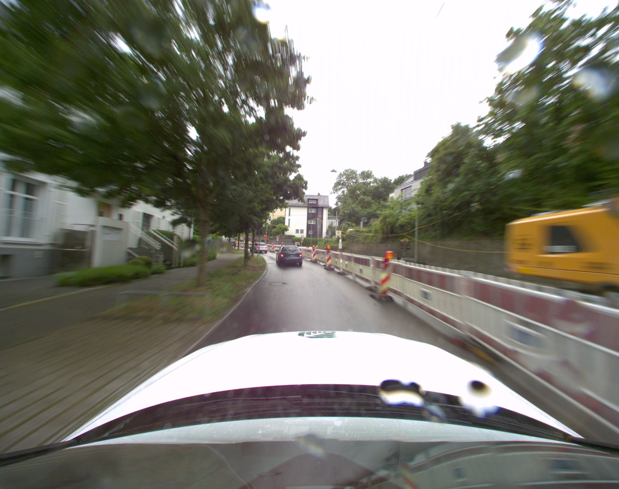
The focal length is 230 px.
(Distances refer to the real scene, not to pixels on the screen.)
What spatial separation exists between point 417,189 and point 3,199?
21165 millimetres

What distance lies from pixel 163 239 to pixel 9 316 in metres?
8.82

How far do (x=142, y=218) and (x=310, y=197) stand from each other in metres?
45.4

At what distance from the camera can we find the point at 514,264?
4753 mm

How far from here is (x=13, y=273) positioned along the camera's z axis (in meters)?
7.78

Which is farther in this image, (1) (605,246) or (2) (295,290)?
(2) (295,290)

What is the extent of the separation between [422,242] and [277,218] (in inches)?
2160

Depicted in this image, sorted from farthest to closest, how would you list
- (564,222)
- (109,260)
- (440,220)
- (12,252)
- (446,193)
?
1. (440,220)
2. (446,193)
3. (109,260)
4. (12,252)
5. (564,222)

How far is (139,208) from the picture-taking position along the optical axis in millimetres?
13777

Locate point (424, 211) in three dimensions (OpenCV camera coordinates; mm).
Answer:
(8334, -2391, 17524)

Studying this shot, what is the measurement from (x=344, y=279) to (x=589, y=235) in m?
7.23

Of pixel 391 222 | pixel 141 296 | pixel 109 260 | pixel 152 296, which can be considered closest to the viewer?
pixel 152 296

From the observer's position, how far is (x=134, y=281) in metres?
8.03

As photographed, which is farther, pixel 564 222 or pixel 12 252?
pixel 12 252

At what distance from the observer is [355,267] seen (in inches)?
378

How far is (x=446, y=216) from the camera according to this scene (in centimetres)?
1534

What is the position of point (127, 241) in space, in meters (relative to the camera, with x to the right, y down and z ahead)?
(-8.49, -0.08, 10.57)

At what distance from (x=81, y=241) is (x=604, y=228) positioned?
1534 cm

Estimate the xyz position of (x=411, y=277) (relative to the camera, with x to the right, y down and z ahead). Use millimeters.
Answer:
(2196, 749, 5197)

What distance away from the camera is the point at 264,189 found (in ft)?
30.9

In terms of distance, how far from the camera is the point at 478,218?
42.4ft

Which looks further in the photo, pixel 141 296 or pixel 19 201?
pixel 19 201

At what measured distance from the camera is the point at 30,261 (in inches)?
324
